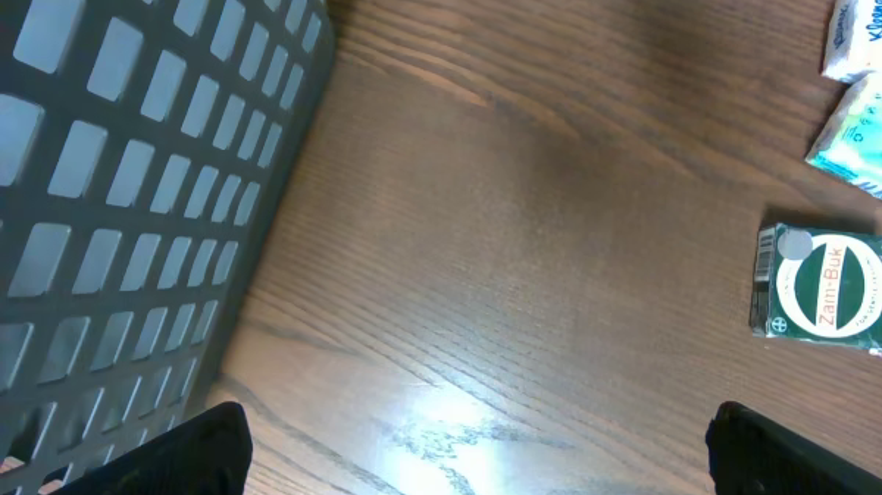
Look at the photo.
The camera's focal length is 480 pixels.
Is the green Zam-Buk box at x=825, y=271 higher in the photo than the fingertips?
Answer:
yep
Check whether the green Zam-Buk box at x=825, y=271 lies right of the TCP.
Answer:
yep
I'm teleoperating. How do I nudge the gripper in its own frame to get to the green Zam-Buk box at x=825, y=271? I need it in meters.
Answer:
right by 0.191, down by 0.045, forward by 0.158
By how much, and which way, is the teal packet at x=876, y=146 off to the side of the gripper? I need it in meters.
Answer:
right by 0.216
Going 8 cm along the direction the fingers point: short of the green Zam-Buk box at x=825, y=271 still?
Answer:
yep
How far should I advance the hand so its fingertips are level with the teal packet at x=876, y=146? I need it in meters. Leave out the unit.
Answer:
0.184
